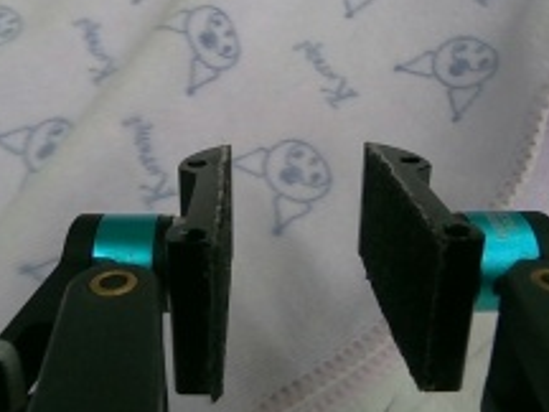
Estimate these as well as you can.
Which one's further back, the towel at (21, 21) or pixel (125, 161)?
the towel at (21, 21)

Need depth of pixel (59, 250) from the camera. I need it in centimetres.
approx. 14.7 cm

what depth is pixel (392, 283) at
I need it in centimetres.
approx. 9.2 cm

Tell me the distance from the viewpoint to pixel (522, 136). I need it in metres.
approx. 0.147 m

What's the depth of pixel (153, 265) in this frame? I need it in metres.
approx. 0.079 m

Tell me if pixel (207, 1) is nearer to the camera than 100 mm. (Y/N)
N

